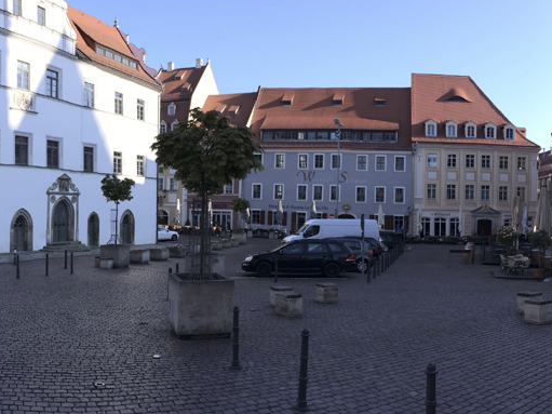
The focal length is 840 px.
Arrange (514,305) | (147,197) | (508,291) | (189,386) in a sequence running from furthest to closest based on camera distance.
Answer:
(147,197)
(508,291)
(514,305)
(189,386)

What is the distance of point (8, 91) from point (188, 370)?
2330 cm

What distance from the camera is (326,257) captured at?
2316 cm

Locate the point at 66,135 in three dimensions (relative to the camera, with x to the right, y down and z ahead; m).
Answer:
(-8.77, -3.00, 33.87)

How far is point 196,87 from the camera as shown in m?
66.0

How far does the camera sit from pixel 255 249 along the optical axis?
4154 cm

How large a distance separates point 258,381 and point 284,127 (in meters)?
55.4

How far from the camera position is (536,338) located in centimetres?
1296

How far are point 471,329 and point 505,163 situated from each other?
170 ft

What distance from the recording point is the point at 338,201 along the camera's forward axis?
6280 cm

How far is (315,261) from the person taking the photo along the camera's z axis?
2315 centimetres

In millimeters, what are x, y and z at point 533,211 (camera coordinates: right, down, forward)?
(15163, 272, 58367)

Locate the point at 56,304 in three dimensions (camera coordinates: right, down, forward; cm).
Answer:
(-405, 179, 1492)

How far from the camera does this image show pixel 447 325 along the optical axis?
45.8ft

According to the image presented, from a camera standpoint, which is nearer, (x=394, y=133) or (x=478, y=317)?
(x=478, y=317)

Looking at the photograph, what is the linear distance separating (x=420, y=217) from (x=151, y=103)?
89.4 ft

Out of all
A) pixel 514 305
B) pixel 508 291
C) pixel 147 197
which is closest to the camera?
pixel 514 305

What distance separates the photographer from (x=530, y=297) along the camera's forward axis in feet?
47.9

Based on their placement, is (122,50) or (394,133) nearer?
(122,50)

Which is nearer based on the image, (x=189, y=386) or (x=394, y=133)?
(x=189, y=386)

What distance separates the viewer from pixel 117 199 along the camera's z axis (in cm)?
3128

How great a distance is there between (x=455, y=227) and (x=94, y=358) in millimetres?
55247

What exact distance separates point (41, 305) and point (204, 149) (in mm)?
4409
